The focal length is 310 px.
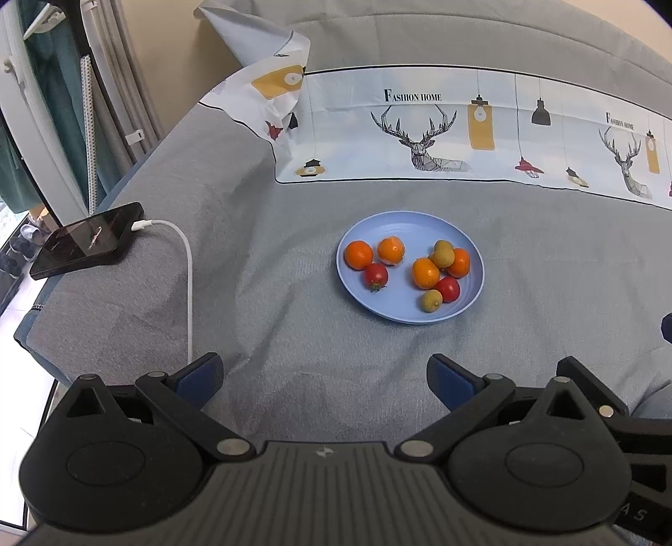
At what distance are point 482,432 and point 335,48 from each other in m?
0.701

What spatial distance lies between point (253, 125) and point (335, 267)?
0.301m

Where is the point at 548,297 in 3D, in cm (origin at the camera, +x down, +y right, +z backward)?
(2.4, 30.4, -35.2)

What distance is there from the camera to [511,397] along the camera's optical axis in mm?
80

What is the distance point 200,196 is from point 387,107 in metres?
0.472

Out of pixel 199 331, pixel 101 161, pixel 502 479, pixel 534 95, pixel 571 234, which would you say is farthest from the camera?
pixel 101 161

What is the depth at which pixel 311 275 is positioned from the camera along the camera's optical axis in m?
0.413

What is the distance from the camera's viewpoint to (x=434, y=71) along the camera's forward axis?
0.532 meters

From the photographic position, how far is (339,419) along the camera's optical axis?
28.6 centimetres

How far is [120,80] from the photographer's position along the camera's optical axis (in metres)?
0.615

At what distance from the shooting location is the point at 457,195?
20.14 inches

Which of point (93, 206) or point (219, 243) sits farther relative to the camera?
point (93, 206)

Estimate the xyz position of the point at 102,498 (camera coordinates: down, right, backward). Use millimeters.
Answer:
(40, -41, -35)

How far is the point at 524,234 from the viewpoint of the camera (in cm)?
43.4

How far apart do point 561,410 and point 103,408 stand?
0.136m

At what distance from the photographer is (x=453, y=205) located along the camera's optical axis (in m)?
0.495

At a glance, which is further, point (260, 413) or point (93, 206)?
point (93, 206)

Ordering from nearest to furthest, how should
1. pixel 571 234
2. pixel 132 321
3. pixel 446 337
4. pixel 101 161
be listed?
pixel 132 321
pixel 446 337
pixel 571 234
pixel 101 161

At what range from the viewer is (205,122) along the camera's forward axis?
424 mm

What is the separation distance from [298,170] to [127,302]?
46.0 centimetres

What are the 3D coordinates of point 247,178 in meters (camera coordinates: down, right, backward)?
(-0.149, -0.118, -0.430)

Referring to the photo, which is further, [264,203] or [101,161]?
[101,161]

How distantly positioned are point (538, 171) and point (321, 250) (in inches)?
20.68
